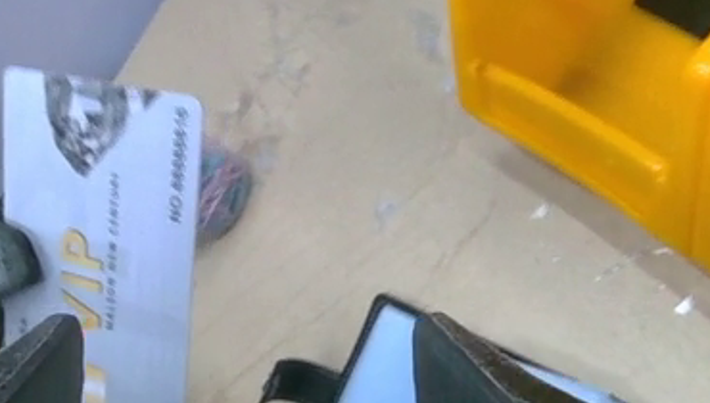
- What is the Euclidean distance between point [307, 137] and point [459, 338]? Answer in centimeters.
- Approximately 34.4 cm.
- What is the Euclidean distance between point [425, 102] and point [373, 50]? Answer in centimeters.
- Approximately 5.7 cm.
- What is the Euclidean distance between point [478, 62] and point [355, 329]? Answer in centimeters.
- Approximately 13.5 cm.
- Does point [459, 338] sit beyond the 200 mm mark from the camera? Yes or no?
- No.
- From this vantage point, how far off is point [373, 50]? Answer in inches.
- Approximately 17.8 in.
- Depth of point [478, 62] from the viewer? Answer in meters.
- Approximately 0.334 m.
